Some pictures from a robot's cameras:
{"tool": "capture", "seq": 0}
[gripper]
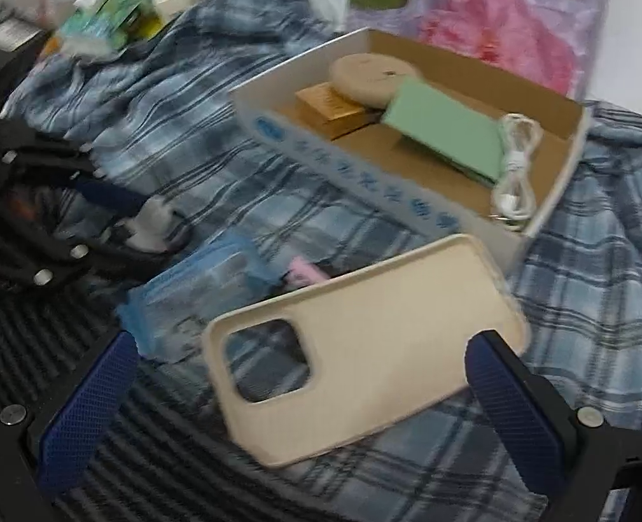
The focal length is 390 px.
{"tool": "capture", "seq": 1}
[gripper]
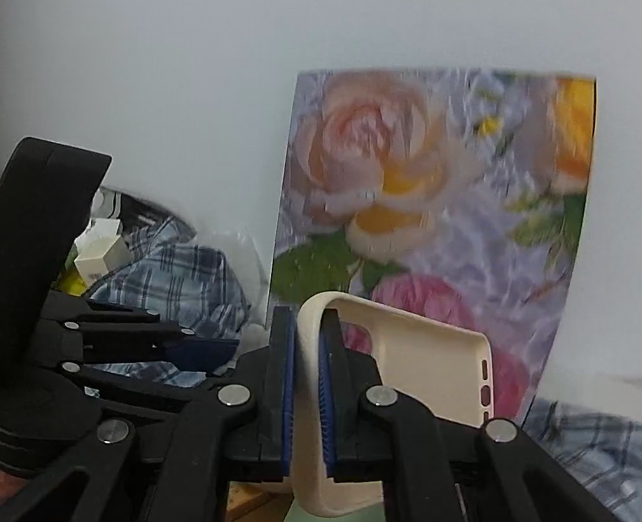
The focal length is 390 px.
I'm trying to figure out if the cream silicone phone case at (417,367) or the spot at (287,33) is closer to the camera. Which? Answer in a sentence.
Comparing the cream silicone phone case at (417,367) and the spot at (287,33), the smaller distance from the camera belongs to the cream silicone phone case at (417,367).
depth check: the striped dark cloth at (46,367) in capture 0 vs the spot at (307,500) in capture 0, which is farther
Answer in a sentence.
Of the striped dark cloth at (46,367) in capture 0 and the spot at (307,500) in capture 0, the one farther from the camera is the striped dark cloth at (46,367) in capture 0.
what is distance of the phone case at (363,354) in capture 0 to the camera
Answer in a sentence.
From the lens, the phone case at (363,354) in capture 0 is about 17.4 centimetres away.
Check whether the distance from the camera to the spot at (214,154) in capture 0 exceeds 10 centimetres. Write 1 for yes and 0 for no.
1
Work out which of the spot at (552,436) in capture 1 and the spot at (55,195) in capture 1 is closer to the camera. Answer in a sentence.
Between the spot at (552,436) in capture 1 and the spot at (55,195) in capture 1, the one that comes first in depth is the spot at (55,195) in capture 1.
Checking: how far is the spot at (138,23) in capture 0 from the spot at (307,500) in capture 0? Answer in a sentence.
Measured point to point, the spot at (138,23) in capture 0 and the spot at (307,500) in capture 0 are 62.2 centimetres apart.
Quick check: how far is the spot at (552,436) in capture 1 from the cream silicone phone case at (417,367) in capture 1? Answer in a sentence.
The distance separating the spot at (552,436) in capture 1 and the cream silicone phone case at (417,367) in capture 1 is roughly 21.5 centimetres.
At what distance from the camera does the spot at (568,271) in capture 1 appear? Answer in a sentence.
The spot at (568,271) in capture 1 is at a depth of 25.5 centimetres.
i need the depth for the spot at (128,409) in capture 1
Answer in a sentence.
Measured from the camera, the spot at (128,409) in capture 1 is 11.5 centimetres away.
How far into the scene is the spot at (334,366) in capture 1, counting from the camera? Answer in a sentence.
The range from the camera to the spot at (334,366) in capture 1 is 9.7 centimetres.
